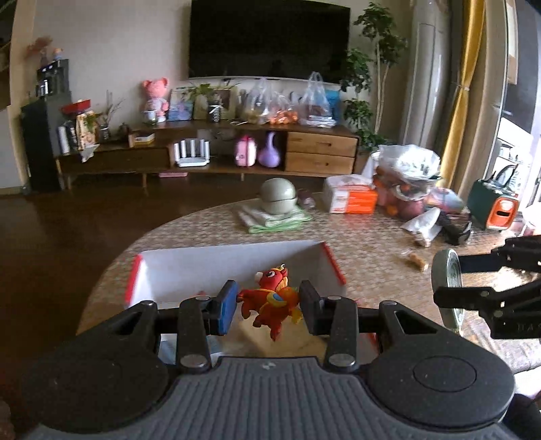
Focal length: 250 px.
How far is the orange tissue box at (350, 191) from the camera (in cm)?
69.9
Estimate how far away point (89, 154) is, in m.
1.63
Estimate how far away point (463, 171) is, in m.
1.45
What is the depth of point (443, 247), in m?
0.57
